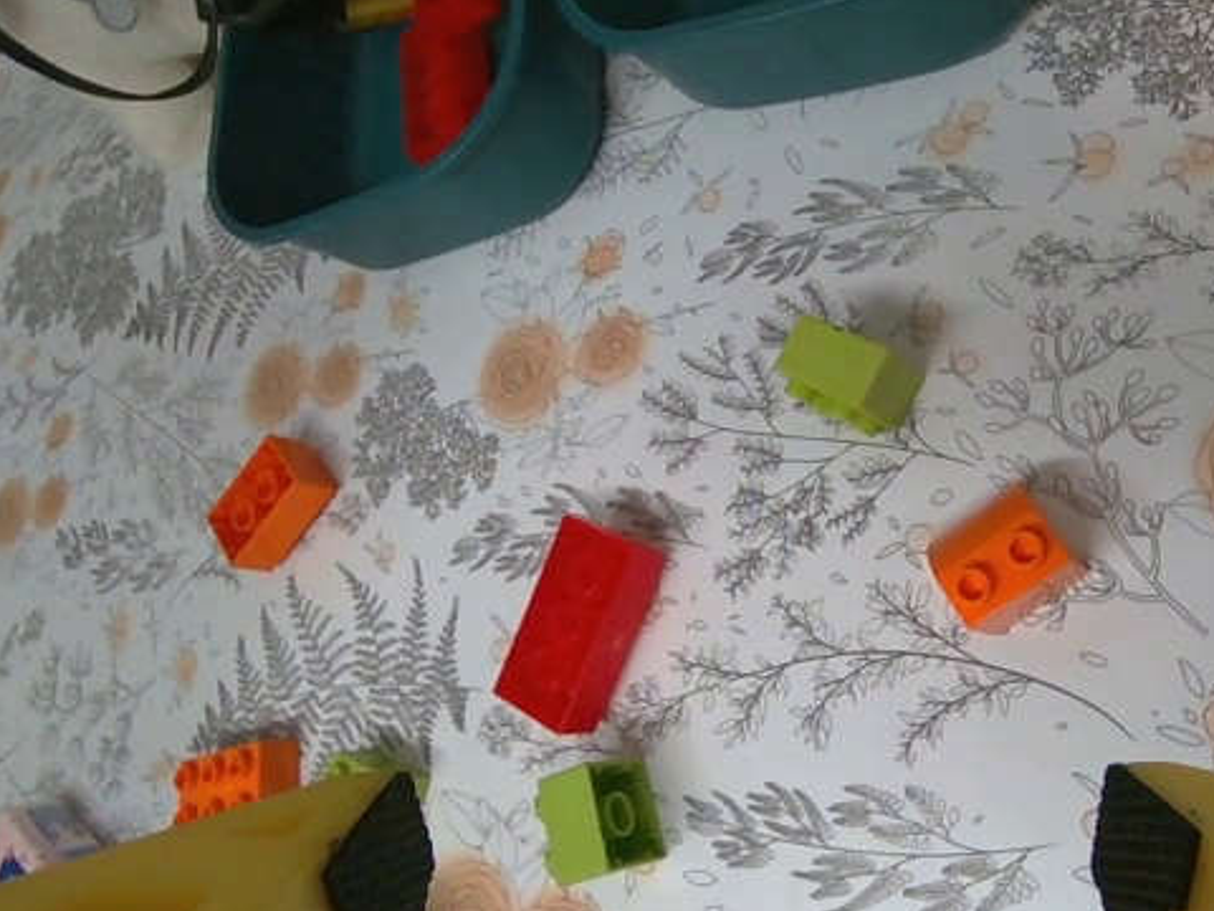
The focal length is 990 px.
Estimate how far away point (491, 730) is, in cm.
34.9
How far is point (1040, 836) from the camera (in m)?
0.258
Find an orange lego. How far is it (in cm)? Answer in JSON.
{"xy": [1005, 557], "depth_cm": 24.9}
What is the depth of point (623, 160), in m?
0.382
